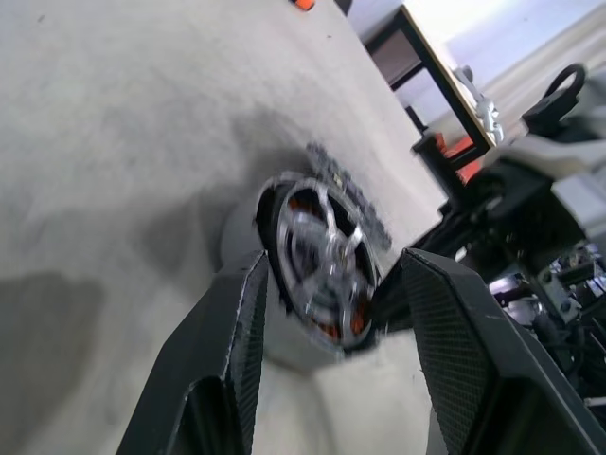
Let me know the depth of the spot at pixel (244, 59). [mm] Leave out the unit.
Answer: 273
What's the range from the camera to the spot at pixel (593, 197)? [mm] Leave out the unit.
Answer: 144
Estimate the true distance between the spot at pixel (182, 78) and the spot at pixel (20, 62). [mm] Leave out the unit.
Answer: 85
